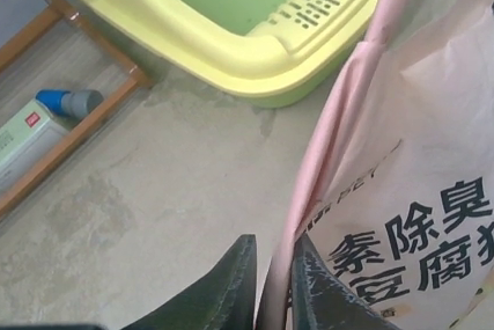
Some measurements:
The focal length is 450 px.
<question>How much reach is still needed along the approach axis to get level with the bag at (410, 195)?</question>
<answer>Around 2.8 centimeters.</answer>
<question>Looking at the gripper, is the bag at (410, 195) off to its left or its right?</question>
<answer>Right.</answer>
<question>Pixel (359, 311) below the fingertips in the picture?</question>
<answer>Yes.</answer>
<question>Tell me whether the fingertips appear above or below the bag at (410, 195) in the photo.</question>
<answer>Below.</answer>
